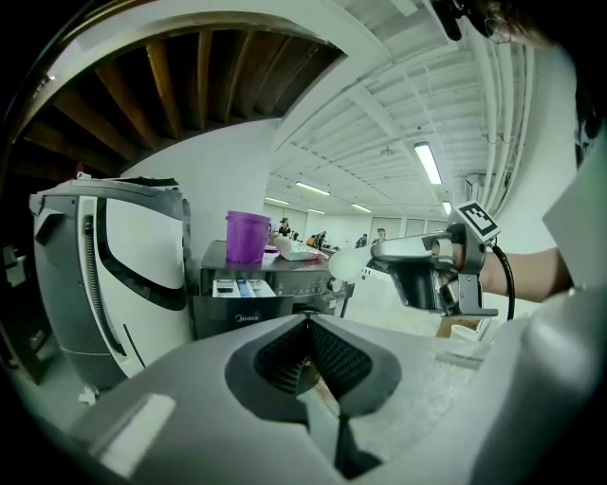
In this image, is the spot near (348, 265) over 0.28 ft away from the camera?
Yes.
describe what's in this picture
A fisheye wrist view of a large white room with a purple bucket on top of a dark Midea washing machine with its detergent drawer open, a grey and white machine to the left, wooden stairs overhead, and a person's arm with another gripper device on the right.
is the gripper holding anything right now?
No, there's no clear sign of anything held in its jaws.
